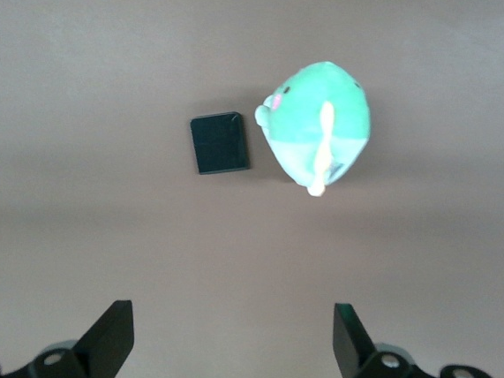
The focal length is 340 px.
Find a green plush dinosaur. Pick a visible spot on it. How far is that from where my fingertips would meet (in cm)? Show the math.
Where the fingertips would meet: at (236, 311), depth ≈ 16.4 cm
Green plush dinosaur: at (314, 121), depth ≈ 31.6 cm
Ahead = object depth - fingertip depth = 31.6 - 16.4 = 15.2 cm
Right of the fingertips ≈ 6.2 cm
Down from the fingertips ≈ -12.0 cm
Straight-line distance = sqrt(ahead^2 + right^2 + down^2) = sqrt(15.2^2 + 6.2^2 + (-12.0)^2) = 20.3 cm
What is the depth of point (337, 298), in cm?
56.8
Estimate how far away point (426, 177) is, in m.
0.509
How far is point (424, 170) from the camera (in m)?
0.506
